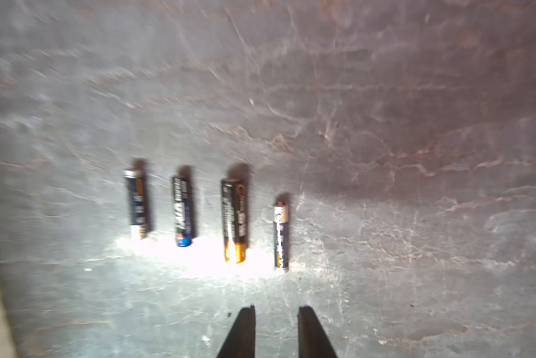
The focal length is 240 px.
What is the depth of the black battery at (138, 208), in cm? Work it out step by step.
Real size ≈ 4.2 cm
Endpoints: (133, 167), (142, 238)
Size in the image = √((142 − 133)² + (238 − 167)²) = 72 px
Depth = focal length × real size ÷ size in the image = 240 × 4.2 ÷ 72 = 14.0 cm
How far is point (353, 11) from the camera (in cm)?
12.5
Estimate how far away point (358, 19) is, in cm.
12.5
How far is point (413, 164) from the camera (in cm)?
14.1
